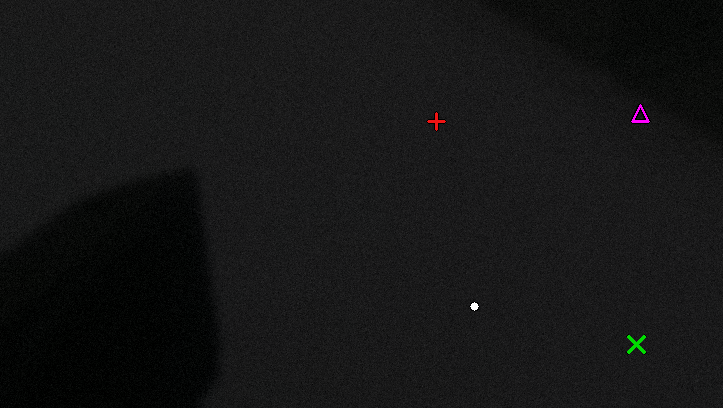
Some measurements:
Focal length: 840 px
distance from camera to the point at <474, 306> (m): 0.183
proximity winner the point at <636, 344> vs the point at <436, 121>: point at <636, 344>
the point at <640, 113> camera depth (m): 0.244
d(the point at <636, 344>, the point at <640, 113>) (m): 0.095
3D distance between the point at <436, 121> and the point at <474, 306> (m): 0.073
